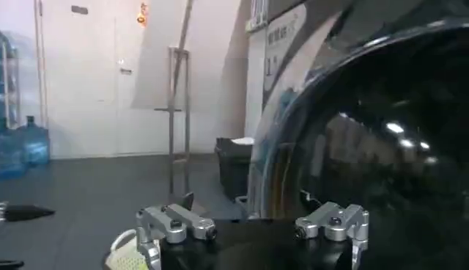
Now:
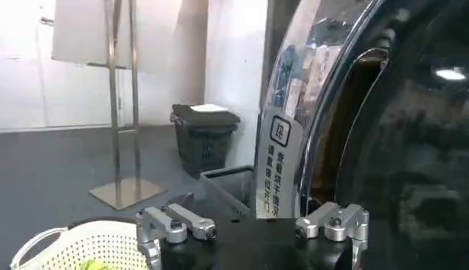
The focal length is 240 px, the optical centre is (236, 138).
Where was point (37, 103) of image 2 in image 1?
[113, 135]
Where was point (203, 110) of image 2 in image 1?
[242, 143]
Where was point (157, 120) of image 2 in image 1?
[205, 150]
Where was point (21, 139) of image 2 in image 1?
[100, 164]
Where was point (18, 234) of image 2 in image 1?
[101, 236]
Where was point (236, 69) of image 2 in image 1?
hidden
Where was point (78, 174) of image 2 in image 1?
[141, 194]
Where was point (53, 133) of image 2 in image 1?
[122, 160]
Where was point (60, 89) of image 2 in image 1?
[129, 123]
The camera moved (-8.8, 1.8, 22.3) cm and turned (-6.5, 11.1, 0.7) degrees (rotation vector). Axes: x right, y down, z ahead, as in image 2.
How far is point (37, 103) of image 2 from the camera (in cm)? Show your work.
Same point in image 1: (113, 135)
Lens distortion: small
Corrected for the turn = (113, 135) rotated by (6.5, -11.1, -0.7) degrees = (45, 107)
Parallax in x = 45 - 37 = 8 px, too small to triangulate
Depth ≈ 231.5 cm
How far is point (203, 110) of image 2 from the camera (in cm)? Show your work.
Same point in image 1: (242, 143)
Lens distortion: small
Corrected for the turn = (242, 143) rotated by (6.5, -11.1, -0.7) degrees = (195, 116)
Parallax in x = 195 - 203 = -8 px, too small to triangulate
Depth ≈ 161.6 cm
